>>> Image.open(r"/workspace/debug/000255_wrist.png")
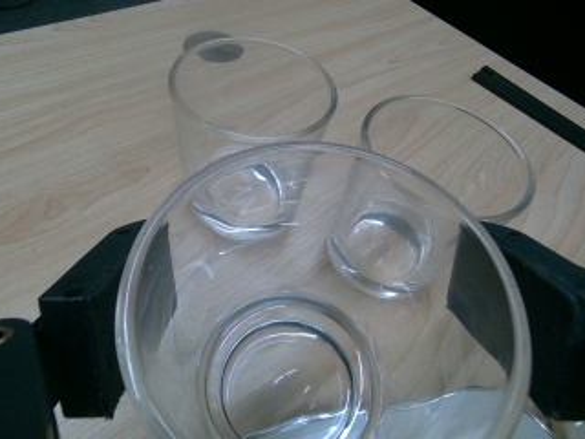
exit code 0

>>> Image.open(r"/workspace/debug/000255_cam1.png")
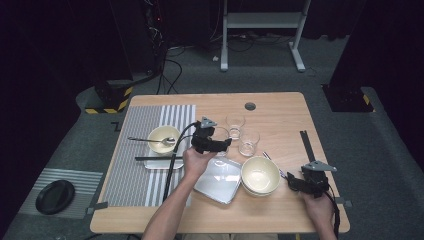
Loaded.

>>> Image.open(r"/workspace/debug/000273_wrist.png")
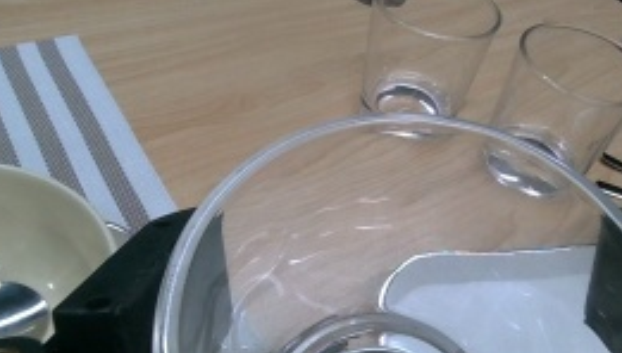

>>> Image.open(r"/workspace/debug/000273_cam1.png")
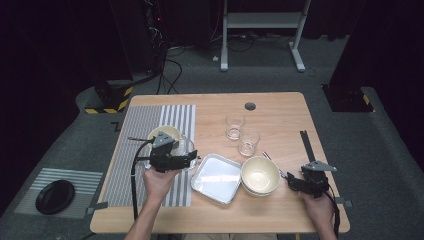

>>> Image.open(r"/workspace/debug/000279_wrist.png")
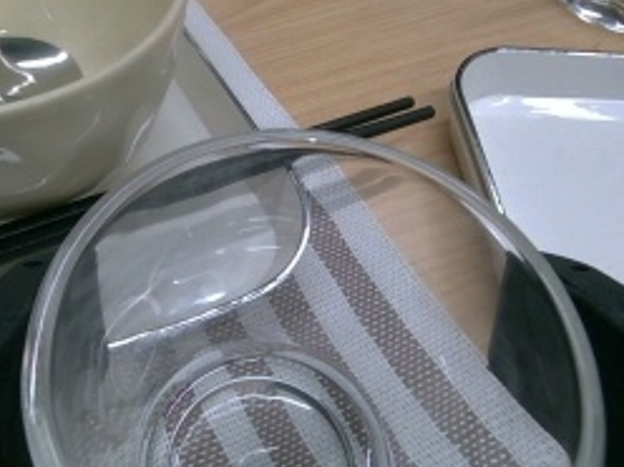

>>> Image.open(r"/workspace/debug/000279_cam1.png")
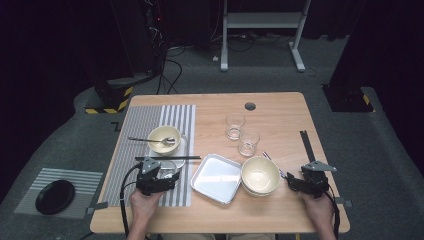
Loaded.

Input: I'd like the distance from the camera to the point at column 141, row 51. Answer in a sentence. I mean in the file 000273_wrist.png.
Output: The point at column 141, row 51 has a depth from the camera of 369 mm.
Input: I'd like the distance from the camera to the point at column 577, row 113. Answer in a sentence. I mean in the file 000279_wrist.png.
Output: The range from the camera to the point at column 577, row 113 is 242 mm.
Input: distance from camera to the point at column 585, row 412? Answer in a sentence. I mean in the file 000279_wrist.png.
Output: The distance between the lens and the point at column 585, row 412 is 77 mm.
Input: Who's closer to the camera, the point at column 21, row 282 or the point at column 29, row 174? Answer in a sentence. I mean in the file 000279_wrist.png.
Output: Of the point at column 21, row 282 and the point at column 29, row 174, the one in front from the camera's view is the point at column 21, row 282.
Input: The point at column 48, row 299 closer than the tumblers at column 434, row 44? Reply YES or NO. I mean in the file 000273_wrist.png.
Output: YES
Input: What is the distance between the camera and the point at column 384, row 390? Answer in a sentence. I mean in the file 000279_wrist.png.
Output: Measured from the camera, the point at column 384, row 390 is 146 mm away.
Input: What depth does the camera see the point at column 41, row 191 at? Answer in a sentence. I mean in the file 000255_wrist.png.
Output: From the lens, the point at column 41, row 191 is about 217 mm away.
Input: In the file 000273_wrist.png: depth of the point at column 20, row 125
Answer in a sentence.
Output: The distance between the lens and the point at column 20, row 125 is 310 mm.
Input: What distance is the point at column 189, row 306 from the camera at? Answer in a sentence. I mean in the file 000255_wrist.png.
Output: Measured from the camera, the point at column 189, row 306 is 114 mm away.
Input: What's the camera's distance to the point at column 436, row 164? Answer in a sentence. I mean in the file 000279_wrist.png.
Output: The point at column 436, row 164 is at a depth of 218 mm.
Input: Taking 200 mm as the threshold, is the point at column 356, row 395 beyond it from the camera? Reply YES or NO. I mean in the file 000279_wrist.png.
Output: NO
